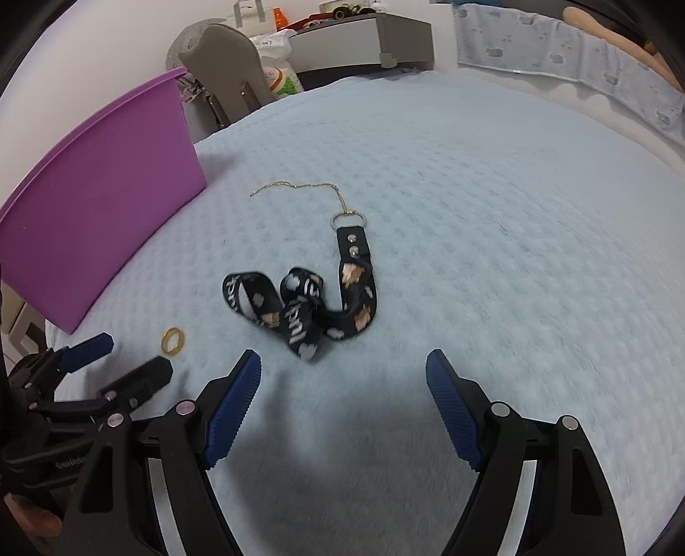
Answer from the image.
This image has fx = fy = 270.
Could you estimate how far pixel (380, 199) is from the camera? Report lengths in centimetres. 22.9 centimetres
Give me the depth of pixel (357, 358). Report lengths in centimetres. 13.8 centimetres
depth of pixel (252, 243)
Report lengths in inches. 8.6 inches
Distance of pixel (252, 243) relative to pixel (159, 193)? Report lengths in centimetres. 18.3 centimetres
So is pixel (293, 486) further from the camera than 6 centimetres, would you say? yep
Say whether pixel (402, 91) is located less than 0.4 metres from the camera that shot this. nope
